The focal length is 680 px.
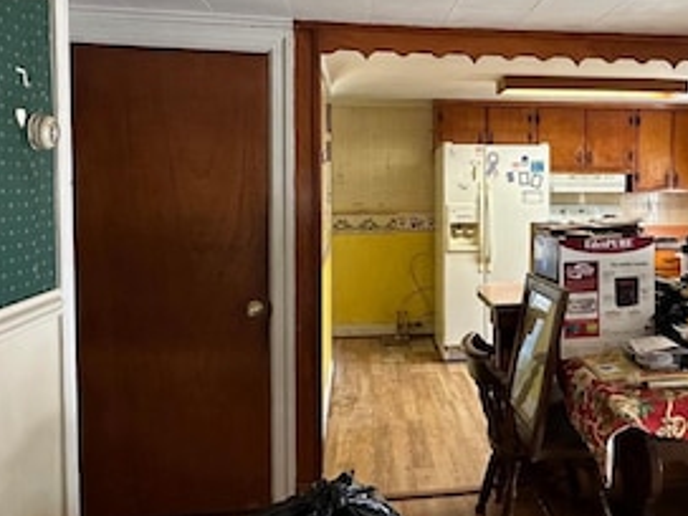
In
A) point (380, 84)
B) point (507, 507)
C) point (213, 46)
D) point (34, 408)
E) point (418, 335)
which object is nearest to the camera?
point (34, 408)

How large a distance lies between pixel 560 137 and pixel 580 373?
359 cm

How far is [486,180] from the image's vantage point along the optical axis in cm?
510

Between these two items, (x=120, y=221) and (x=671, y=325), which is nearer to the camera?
(x=671, y=325)

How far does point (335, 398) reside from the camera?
4.57m

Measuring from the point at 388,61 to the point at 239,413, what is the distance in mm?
2170

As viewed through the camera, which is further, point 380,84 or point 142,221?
point 380,84

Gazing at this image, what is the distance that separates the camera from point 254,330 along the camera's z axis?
303 cm

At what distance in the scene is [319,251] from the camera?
3.04 m

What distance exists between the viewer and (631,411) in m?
1.96

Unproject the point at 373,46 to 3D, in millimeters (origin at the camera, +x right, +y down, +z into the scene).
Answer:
(150, -940, 2976)

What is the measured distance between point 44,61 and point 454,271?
382 cm

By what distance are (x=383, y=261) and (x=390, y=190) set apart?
631 mm

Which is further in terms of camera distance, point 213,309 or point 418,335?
point 418,335

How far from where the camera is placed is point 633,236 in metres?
2.42

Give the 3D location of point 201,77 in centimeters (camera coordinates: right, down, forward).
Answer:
(-55, -75, 291)

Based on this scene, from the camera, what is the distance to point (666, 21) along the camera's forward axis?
2.63 meters

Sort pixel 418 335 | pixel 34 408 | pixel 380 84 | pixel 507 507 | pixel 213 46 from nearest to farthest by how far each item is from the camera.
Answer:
pixel 34 408 < pixel 507 507 < pixel 213 46 < pixel 380 84 < pixel 418 335

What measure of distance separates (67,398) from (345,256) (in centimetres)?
411

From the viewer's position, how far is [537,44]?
2943mm

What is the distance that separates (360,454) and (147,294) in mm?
1398

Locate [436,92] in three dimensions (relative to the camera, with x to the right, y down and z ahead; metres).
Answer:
(0.75, -1.29, 5.15)

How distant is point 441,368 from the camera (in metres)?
5.11
